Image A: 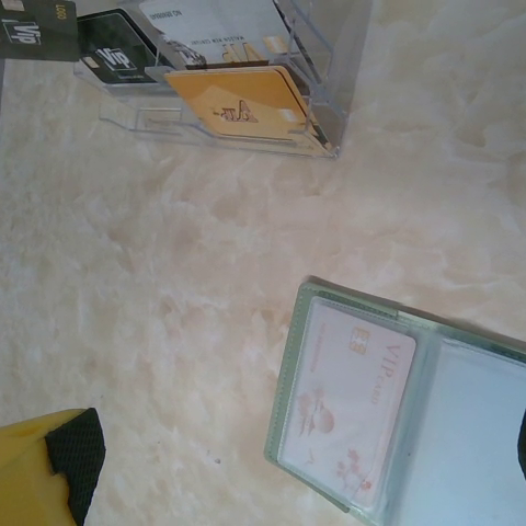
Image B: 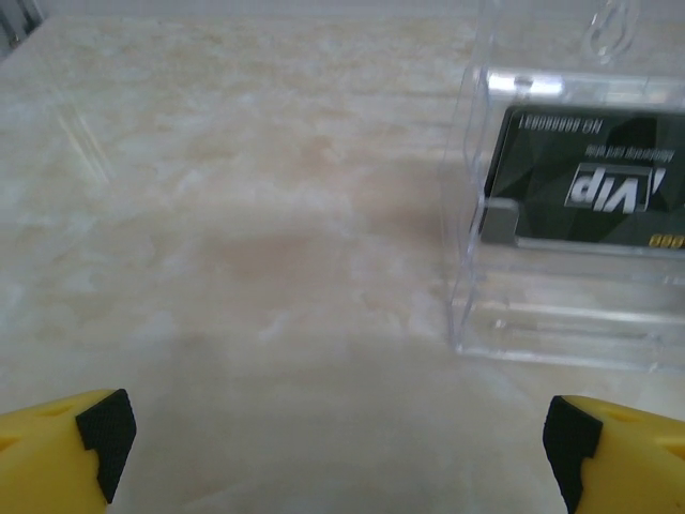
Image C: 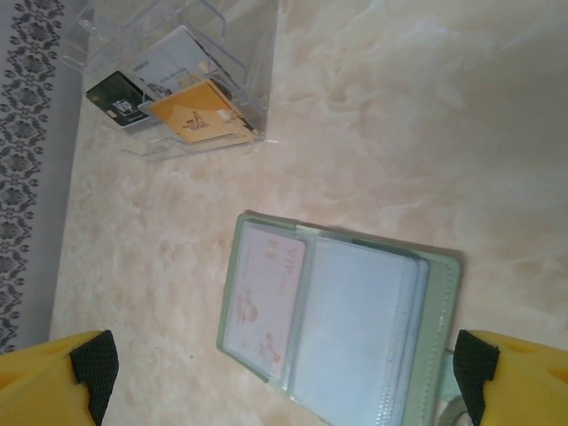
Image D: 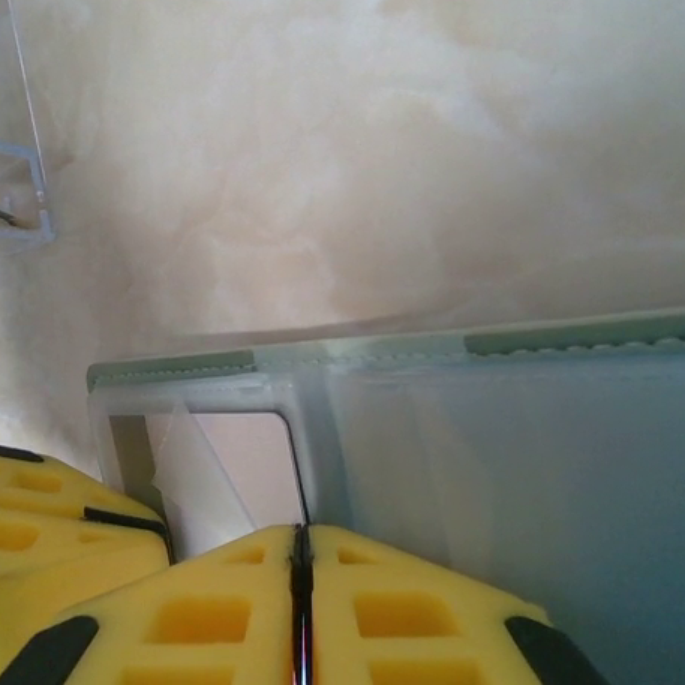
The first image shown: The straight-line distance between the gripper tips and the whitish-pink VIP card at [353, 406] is 4.8 in.
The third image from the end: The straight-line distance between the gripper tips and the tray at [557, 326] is 4.7 in.
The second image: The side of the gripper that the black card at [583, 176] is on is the right.
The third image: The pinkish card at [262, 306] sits 5.6 in from the gripper's fingertips.
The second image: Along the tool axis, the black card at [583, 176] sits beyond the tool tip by 3.1 in.
